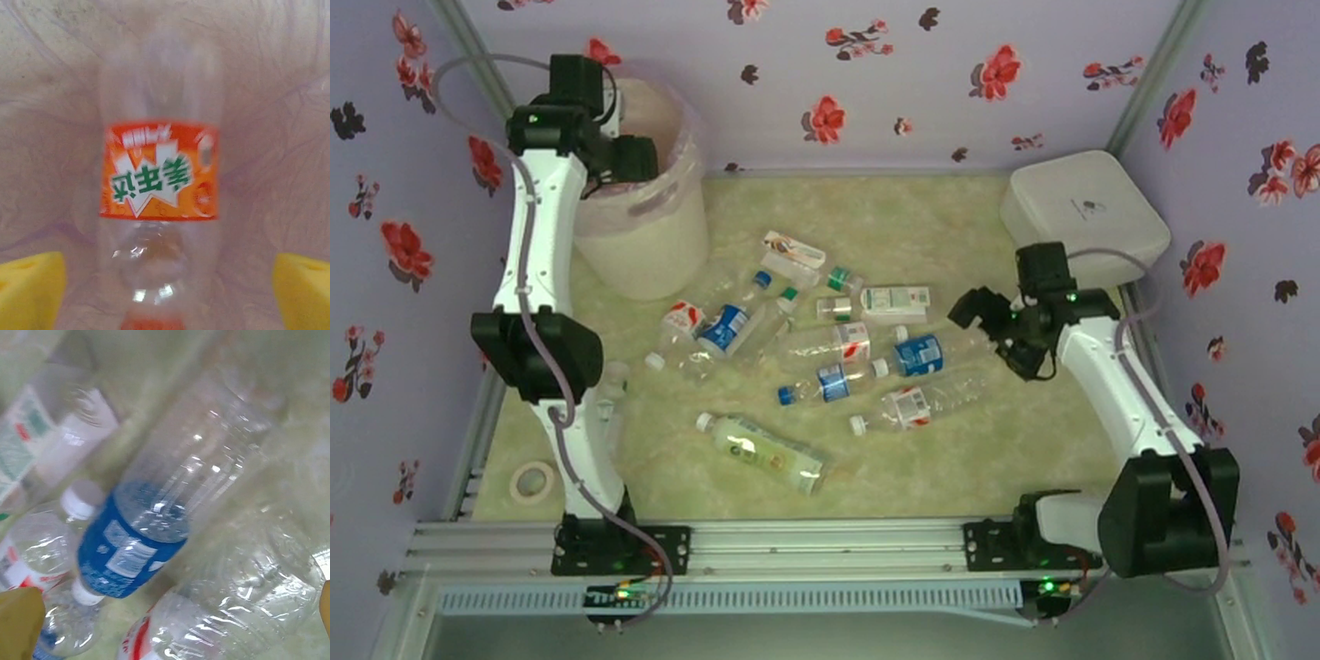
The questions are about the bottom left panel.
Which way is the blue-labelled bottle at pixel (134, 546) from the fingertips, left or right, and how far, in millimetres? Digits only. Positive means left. 27
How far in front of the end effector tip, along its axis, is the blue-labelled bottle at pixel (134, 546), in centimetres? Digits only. 7.3
